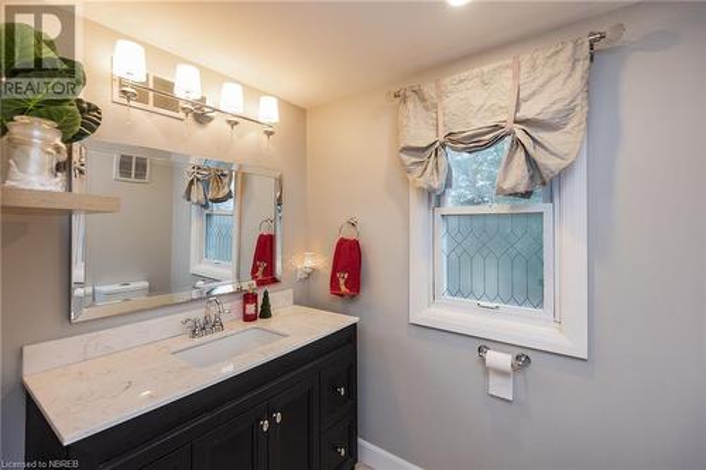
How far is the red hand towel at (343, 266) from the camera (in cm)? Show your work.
Edges: (347, 237), (344, 296)
True size ≈ 37.4 cm
Size in the image = √((347 − 344)² + (296 − 237)²) = 59 px
Focal length ≈ 310 px
Distance = focal length × true size / size in the image = 310 × 37.4 / 59 = 196.5 cm
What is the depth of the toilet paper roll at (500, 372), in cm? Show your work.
Edges: (498, 351), (501, 398)
True size ≈ 22.9 cm
Size in the image = √((501 − 498)² + (398 − 351)²) = 47 px
Distance = focal length × true size / size in the image = 310 × 22.9 / 47 = 151.0 cm
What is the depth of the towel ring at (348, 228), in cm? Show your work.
Edges: (349, 217), (349, 238)
True size ≈ 13.6 cm
Size in the image = 238 − 217 = 21 px
Distance = focal length × true size / size in the image = 310 × 13.6 / 21 = 200.8 cm
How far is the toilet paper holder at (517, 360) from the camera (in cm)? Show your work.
Edges: (477, 352), (531, 363)
True size ≈ 25.9 cm
Size in the image = √((531 − 477)² + (363 − 352)²) = 55 px
Distance = focal length × true size / size in the image = 310 × 25.9 / 55 = 146.0 cm
